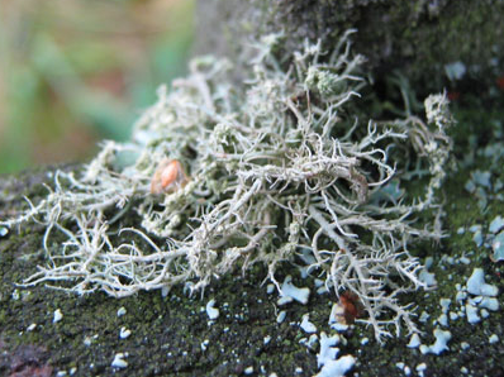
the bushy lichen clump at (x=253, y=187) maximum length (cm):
6
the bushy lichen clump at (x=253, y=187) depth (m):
0.11
